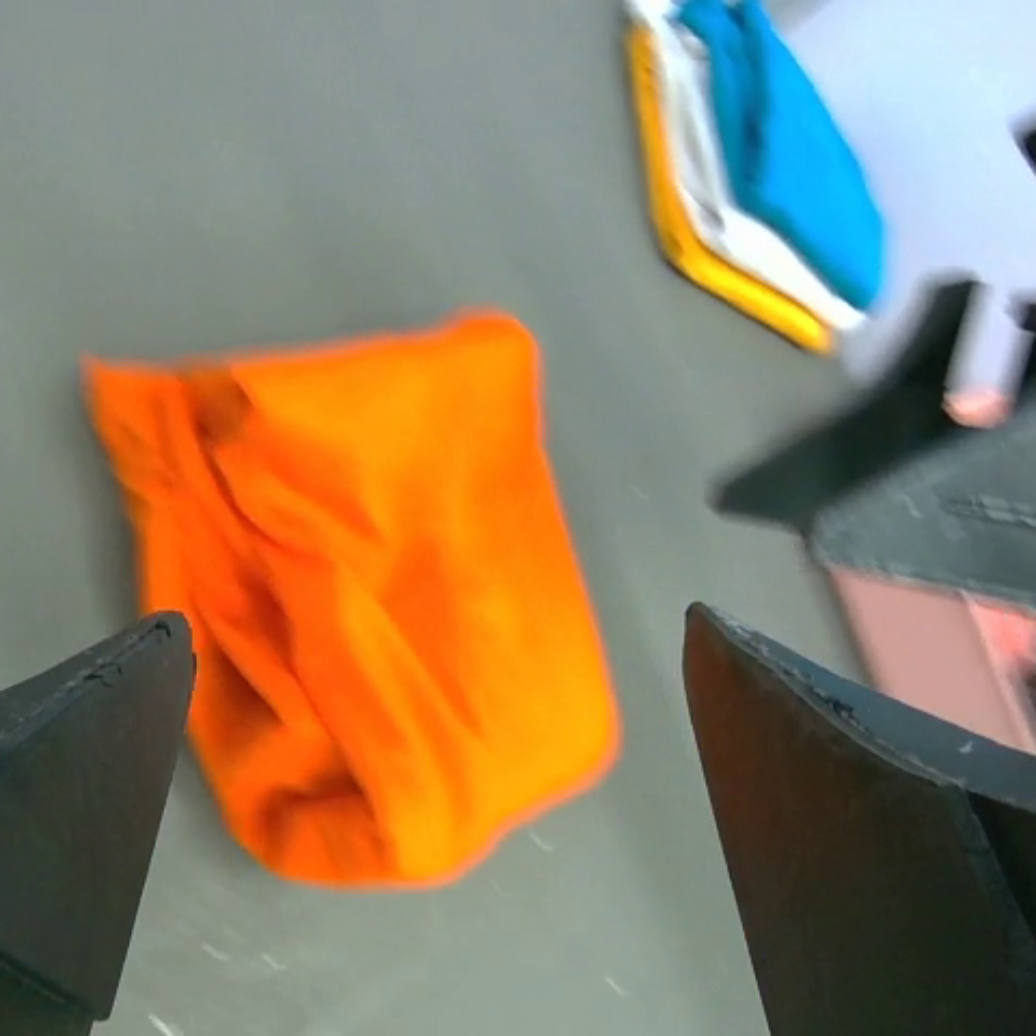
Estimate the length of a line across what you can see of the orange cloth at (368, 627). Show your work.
Physical span ≈ 17.7 cm
Edge pixels: (307, 355), (425, 881)
Apparent span = sqrt((425 - 307)^2 + (881 - 355)^2) = 539 px
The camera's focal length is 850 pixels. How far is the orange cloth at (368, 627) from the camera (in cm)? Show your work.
Distance from the camera = focal length * physical span / apparent span = 850 * 17.7 / 539 = 27.9 cm
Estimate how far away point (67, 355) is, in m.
0.298
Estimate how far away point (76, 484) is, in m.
0.286
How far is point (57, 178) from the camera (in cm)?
31.6
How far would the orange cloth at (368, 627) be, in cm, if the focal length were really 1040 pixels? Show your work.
Distance from the camera = focal length * physical span / apparent span = 1040 * 17.7 / 539 = 34.2 cm
